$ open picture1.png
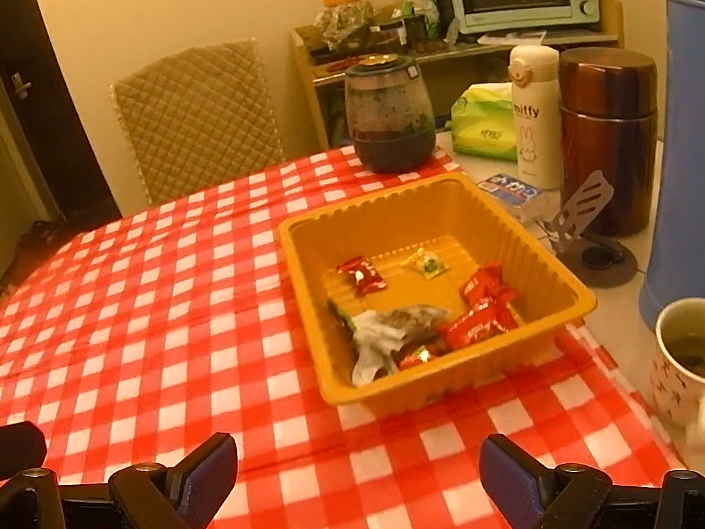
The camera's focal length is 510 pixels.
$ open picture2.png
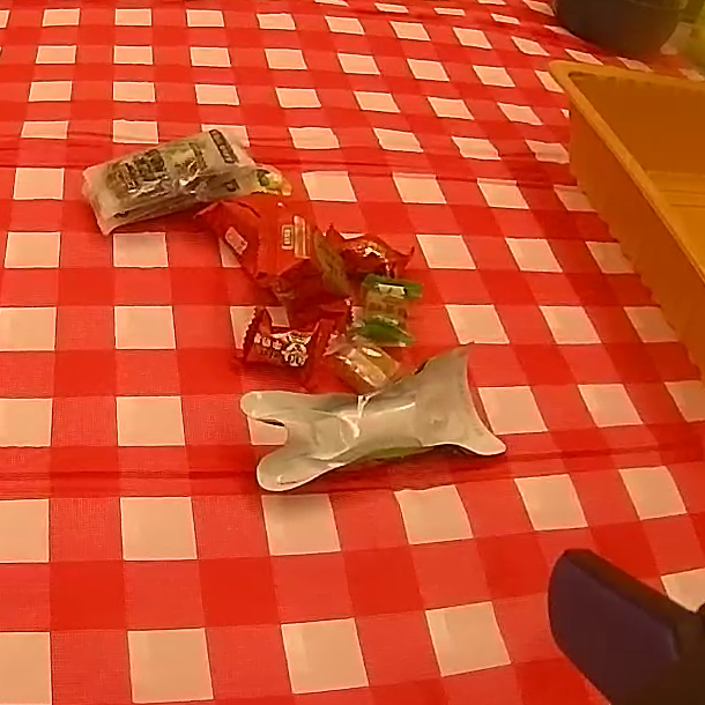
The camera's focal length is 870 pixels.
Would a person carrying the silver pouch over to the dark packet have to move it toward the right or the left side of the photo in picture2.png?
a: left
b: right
a: left
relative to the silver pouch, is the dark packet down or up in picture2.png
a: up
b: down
a: up
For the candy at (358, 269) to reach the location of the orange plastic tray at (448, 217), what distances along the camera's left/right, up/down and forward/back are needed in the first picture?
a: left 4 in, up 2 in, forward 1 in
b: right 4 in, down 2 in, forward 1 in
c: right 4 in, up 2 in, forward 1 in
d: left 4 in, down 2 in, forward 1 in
c: right 4 in, up 2 in, forward 1 in
